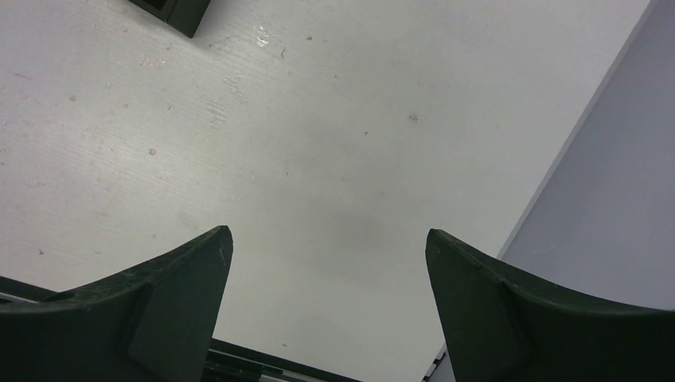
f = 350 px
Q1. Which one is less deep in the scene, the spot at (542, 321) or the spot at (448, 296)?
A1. The spot at (542, 321)

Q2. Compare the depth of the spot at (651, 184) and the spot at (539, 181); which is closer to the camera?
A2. The spot at (651, 184)

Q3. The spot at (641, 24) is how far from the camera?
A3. Approx. 380 millimeters

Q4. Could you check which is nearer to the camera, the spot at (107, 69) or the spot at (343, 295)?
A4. The spot at (107, 69)

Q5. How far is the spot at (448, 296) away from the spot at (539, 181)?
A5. Approx. 358 millimeters

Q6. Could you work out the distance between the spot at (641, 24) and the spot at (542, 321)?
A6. Approx. 483 millimeters

